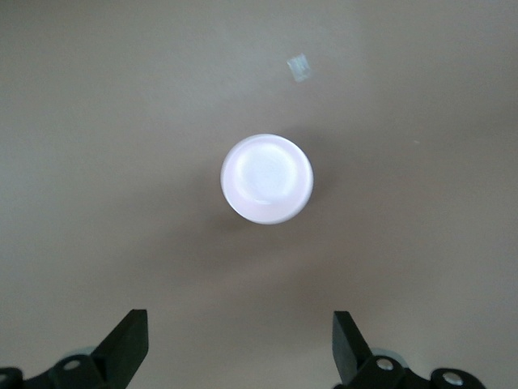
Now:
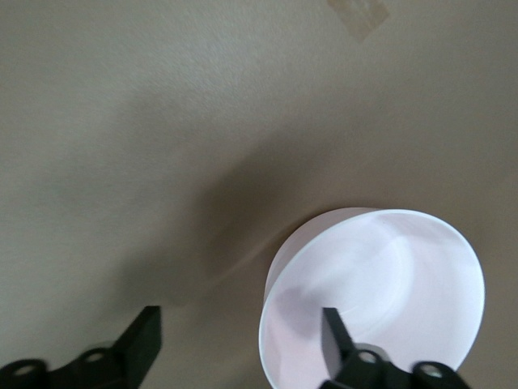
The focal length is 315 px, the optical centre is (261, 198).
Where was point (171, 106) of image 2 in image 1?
[219, 78]
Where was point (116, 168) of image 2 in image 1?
[192, 94]
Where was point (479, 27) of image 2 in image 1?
[344, 86]
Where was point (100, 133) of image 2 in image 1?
[192, 79]
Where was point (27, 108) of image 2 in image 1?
[171, 63]
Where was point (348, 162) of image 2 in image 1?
[278, 121]
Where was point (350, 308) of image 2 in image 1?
[263, 184]
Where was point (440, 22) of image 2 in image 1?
[328, 80]
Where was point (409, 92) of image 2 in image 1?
[309, 102]
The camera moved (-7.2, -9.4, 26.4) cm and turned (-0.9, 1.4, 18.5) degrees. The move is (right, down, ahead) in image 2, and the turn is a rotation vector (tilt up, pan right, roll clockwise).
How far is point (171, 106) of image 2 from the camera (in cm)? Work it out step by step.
In image 1: (219, 78)
Lens distortion: small
Without the rotation = (219, 78) rotated by (0.9, -1.4, -18.5) degrees = (174, 93)
Shift in y = 93 - 106 = -13 px
Pixels from centre = 93 - 198 = -105 px
Depth = (focal length * move down - pixels from centre * move ahead) / shift = (315 * (-9.4) - (-105) * 26.4) / (-13) = (-2961 - (-2772)) / (-13) = -189 / (-13) = 14.5 cm
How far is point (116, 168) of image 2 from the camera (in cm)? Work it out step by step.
In image 1: (192, 94)
Lens distortion: small
Without the rotation = (192, 94) rotated by (0.9, -1.4, -18.5) degrees = (153, 117)
Shift in y = 117 - 168 = -51 px
Pixels from centre = 117 - 198 = -81 px
Depth = (focal length * move down - pixels from centre * move ahead) / shift = (315 * (-9.4) - (-81) * 26.4) / (-51) = (-2961 - (-2138.4)) / (-51) = -822.6 / (-51) = 16.1 cm
